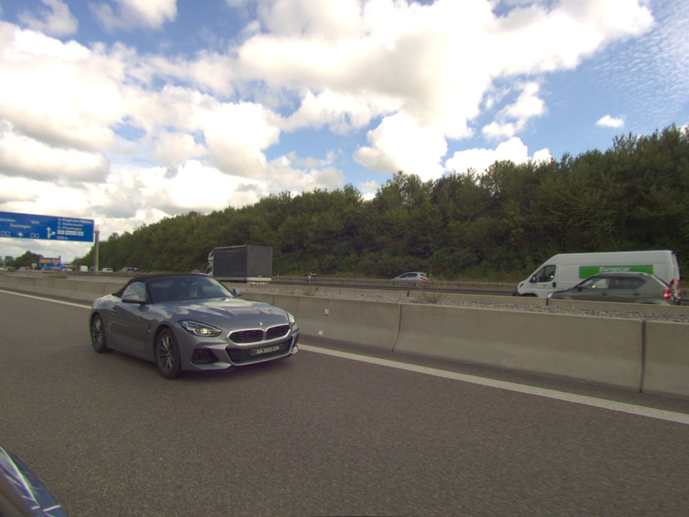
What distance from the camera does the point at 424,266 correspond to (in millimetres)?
56343

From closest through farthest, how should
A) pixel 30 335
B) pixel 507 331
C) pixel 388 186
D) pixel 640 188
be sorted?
1. pixel 507 331
2. pixel 30 335
3. pixel 640 188
4. pixel 388 186

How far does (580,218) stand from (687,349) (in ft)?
150

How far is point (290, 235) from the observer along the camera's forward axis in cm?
7984

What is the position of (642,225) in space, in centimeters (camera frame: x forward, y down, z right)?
(4357, -330, 3094)

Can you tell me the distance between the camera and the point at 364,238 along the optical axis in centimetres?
6700

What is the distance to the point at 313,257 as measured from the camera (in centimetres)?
7740

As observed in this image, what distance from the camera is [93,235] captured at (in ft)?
257

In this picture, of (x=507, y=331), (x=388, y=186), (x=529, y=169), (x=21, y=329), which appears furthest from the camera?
(x=388, y=186)

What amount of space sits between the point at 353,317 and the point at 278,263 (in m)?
24.7

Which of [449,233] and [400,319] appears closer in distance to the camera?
[400,319]

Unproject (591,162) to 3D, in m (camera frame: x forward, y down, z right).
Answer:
(51.61, -11.43, 30.22)

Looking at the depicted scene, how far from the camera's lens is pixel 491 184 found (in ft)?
210

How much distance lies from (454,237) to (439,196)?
44.1ft

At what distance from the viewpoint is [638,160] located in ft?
146

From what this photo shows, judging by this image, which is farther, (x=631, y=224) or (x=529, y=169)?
(x=529, y=169)

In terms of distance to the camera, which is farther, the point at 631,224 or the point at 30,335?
the point at 631,224

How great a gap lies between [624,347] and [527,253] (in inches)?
1899

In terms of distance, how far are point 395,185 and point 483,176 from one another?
1619 centimetres

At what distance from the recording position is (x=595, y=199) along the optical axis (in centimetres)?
4264

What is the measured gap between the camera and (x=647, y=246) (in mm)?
45250

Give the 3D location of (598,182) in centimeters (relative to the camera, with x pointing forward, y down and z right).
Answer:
(4572, -798, 2760)

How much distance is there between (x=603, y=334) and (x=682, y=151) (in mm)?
50451
